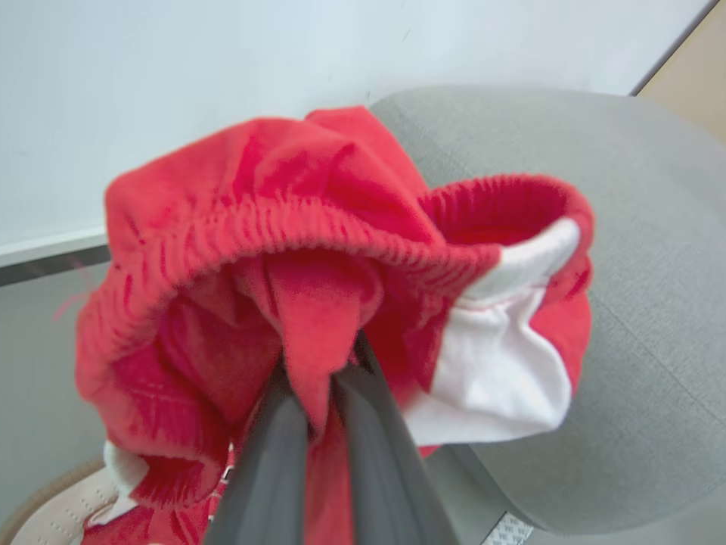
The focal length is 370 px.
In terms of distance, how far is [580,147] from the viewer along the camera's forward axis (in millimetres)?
473

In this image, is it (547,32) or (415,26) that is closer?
(415,26)

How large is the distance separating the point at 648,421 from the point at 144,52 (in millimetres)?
595

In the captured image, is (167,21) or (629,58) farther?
(629,58)

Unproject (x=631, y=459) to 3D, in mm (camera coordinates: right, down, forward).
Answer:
(236, 165, 336)

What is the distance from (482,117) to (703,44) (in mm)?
1263

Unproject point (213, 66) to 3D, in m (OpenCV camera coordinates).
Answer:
(-0.177, -0.246, 0.426)

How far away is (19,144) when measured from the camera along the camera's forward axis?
1.123ft

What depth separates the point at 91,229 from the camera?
0.468 metres

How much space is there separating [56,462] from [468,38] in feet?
2.841

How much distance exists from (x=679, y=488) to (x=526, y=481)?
0.131 m

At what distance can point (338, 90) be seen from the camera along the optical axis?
1.894ft

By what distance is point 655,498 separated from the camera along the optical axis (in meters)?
0.335

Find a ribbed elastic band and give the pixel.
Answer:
(316, 228)

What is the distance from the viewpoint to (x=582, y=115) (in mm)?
544

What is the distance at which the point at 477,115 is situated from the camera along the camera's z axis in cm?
46.1

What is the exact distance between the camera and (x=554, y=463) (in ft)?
1.236

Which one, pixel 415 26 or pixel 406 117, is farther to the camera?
pixel 415 26
